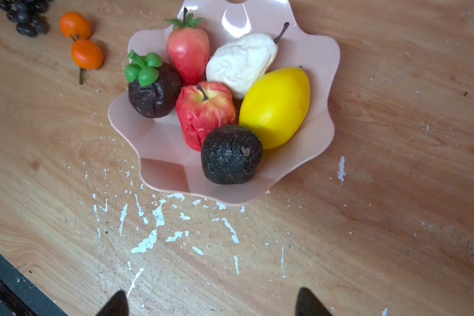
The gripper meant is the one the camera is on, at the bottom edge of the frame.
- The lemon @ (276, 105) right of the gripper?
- yes
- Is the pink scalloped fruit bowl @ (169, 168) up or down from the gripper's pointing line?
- Move down.
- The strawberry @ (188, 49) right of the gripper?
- no
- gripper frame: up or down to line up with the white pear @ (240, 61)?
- It's up in the gripper's frame.
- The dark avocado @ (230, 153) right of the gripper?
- yes
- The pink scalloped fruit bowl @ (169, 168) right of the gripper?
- no
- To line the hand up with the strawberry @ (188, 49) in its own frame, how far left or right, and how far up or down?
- Go 23 mm left and 64 mm up.
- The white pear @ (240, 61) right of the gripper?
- yes
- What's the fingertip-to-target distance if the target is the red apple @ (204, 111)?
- 189 mm in a straight line.
